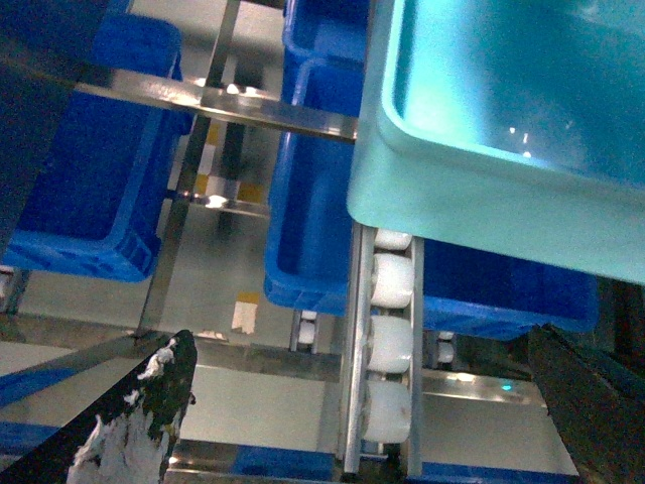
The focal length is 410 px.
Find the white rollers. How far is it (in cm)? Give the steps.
Position in the image: (388, 344)
Opposite edges: (388, 373), (391, 317)
Apparent size = sqrt((391 - 388)^2 + (373 - 317)^2) = 56 px
Physical size ≈ 3.0 cm
Distance from the camera = focal length * physical size / apparent size = 410 * 3.0 / 56 = 22.0 cm
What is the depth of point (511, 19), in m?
0.312
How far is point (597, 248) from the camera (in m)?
0.207
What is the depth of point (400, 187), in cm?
18.0
